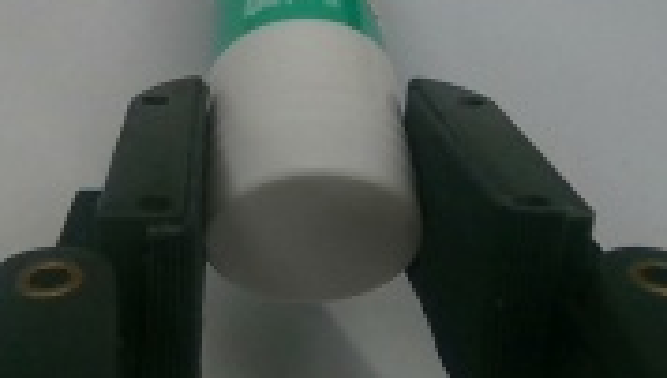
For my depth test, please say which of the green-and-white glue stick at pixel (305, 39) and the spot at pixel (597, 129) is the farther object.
Measured from the camera, the farther of the green-and-white glue stick at pixel (305, 39) and the spot at pixel (597, 129) is the spot at pixel (597, 129).
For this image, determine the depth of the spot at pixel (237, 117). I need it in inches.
Seen from the camera, the spot at pixel (237, 117) lies at a depth of 3.3 in.
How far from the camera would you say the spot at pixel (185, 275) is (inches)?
The depth of the spot at pixel (185, 275) is 2.7 in.
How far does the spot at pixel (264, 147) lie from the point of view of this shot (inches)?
In camera coordinates, the spot at pixel (264, 147) has a depth of 3.2 in.
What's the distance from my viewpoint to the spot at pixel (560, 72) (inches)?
The spot at pixel (560, 72) sits 6.1 in from the camera.
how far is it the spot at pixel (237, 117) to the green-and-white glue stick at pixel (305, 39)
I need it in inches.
The segment joining the spot at pixel (237, 117) and the green-and-white glue stick at pixel (305, 39) has a length of 0.5 in.
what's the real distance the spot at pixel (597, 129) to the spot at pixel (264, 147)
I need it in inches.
As the crow flies, the spot at pixel (597, 129) to the spot at pixel (264, 147) is 3.5 in.
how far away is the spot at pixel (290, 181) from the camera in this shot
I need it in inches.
Measured from the camera, the spot at pixel (290, 181) is 3.1 in away.
